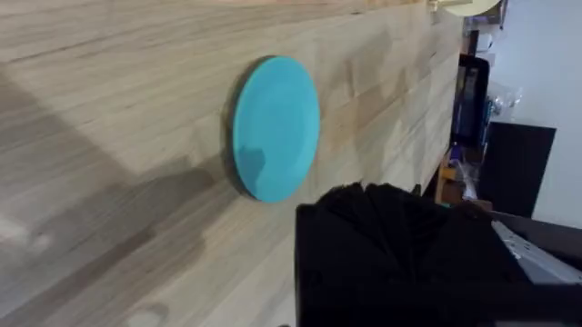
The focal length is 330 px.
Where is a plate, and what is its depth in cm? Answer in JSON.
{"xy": [275, 127], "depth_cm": 26.2}
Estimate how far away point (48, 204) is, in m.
0.14
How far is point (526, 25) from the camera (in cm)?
203.5
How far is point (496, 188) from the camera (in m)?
2.24
